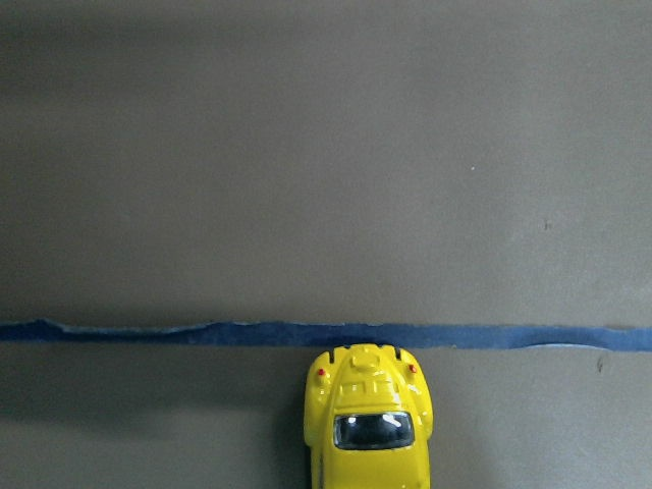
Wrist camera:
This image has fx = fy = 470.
> What's the depth to the spot at 639,249?
[A] 31.3 centimeters [B] 52.1 centimeters [C] 86.6 centimeters [D] 18.8 centimeters
D
> For this image, determine the depth of the spot at 293,140.
[A] 8.2 centimeters [B] 18.0 centimeters
B
> Tell me the distance between the spot at 47,292 and the spot at 293,140.
[A] 11.3 centimeters [B] 2.6 centimeters [C] 5.5 centimeters
A
> distance from camera to the spot at 616,343?
[A] 10.6 centimeters [B] 19.1 centimeters
B
